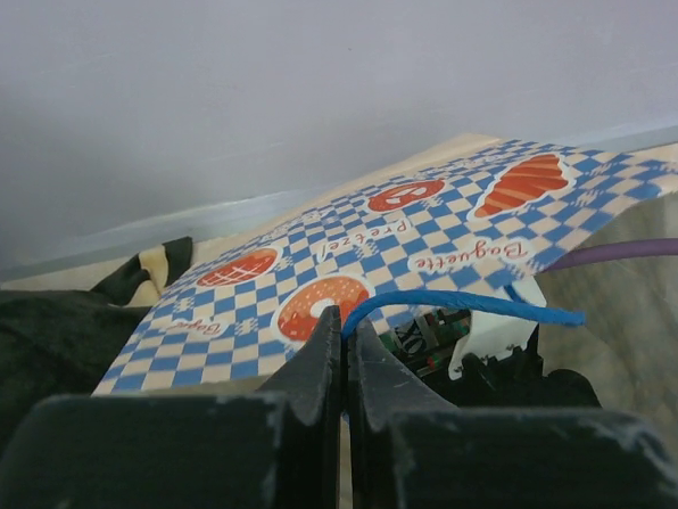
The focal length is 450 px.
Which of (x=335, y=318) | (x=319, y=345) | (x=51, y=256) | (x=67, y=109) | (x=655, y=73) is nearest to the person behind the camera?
(x=319, y=345)

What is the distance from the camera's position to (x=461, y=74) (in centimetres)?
43.3

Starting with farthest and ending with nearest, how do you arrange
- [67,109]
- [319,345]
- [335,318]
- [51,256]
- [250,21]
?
[51,256] > [67,109] > [250,21] > [335,318] > [319,345]

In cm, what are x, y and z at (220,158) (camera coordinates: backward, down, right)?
(-49.3, -10.5, -13.1)

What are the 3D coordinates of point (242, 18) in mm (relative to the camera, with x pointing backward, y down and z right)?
(-355, -187, -76)

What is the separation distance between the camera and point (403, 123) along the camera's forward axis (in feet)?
1.575

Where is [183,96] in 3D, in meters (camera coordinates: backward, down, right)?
(-0.414, -0.146, -0.144)

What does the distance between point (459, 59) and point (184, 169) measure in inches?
12.16

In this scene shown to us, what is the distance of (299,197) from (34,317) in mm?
304

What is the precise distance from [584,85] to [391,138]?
0.209m

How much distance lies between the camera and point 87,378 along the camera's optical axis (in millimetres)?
396

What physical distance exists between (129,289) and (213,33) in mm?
300

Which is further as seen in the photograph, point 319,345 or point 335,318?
point 335,318

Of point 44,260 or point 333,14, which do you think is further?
point 44,260

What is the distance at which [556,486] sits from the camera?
0.029 m

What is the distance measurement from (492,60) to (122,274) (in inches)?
18.19

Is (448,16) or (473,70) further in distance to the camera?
(473,70)

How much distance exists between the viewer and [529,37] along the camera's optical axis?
404 millimetres

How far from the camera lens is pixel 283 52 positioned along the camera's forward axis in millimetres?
389

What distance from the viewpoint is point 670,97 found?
49.6 cm

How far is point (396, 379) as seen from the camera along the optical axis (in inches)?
3.42

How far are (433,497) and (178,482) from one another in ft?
0.058

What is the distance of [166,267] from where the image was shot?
0.526 meters
